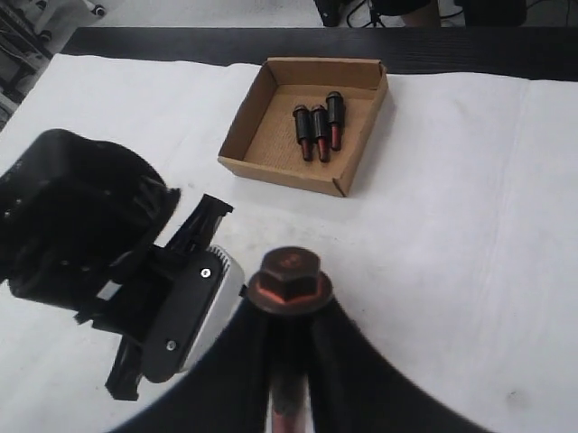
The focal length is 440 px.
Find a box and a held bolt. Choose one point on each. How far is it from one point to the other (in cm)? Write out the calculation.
Box: pixel (284, 174), depth ≈ 46.9 cm
Held bolt: pixel (291, 280), depth ≈ 10.1 cm
Difference in the image plane ≈ 4.3 cm
Depth difference = 46.9 − 10.1 = 36.8 cm
Distance = √(difference in the image plane² + depth difference²) = √(4.3² + 36.8²) = 37.1 cm
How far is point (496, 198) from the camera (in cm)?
41.1
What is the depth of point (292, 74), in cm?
56.0
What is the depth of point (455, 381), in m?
0.355
